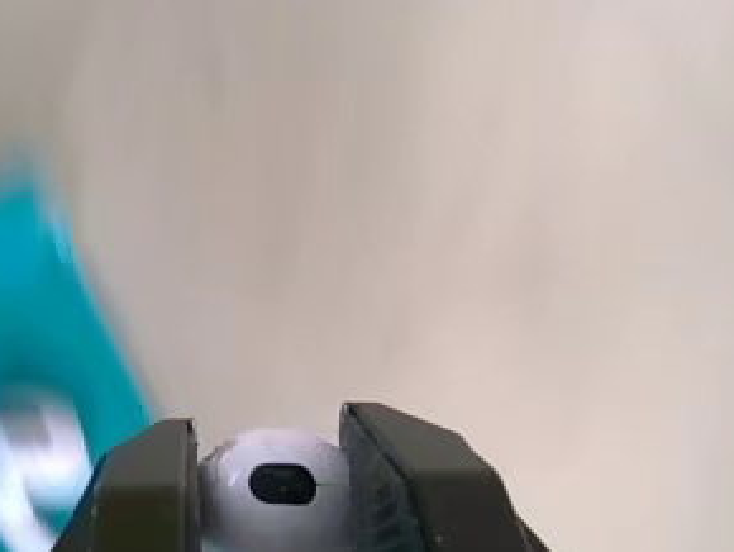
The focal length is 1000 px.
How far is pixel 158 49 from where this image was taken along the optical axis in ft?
0.612

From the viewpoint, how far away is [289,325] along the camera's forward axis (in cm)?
17.8

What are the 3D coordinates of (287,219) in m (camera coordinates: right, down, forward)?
(-0.015, -0.010, 0.184)

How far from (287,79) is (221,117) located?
0.015 metres

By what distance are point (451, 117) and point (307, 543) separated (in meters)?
0.120

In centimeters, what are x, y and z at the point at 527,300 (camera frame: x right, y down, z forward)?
(2.9, 0.5, 19.1)

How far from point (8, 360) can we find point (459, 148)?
0.093m

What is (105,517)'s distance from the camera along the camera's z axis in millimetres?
71

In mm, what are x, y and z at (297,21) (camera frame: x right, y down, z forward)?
(-14, -48, 196)

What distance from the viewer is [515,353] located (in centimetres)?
18.8

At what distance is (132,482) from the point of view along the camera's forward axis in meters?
0.076

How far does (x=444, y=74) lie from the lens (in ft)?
0.658

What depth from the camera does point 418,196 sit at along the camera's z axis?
0.192 m

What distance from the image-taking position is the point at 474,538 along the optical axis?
0.235ft

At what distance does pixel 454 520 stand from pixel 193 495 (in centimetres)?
2.0

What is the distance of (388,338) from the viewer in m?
0.182
